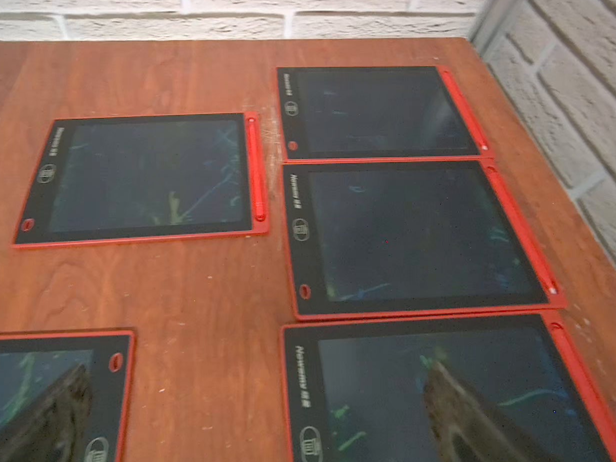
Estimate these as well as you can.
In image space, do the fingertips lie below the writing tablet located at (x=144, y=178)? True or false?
True
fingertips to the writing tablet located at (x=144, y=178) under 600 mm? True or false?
True
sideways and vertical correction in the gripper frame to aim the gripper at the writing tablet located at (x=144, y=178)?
Left by 114 mm and down by 44 mm
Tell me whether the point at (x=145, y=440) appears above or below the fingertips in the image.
Below
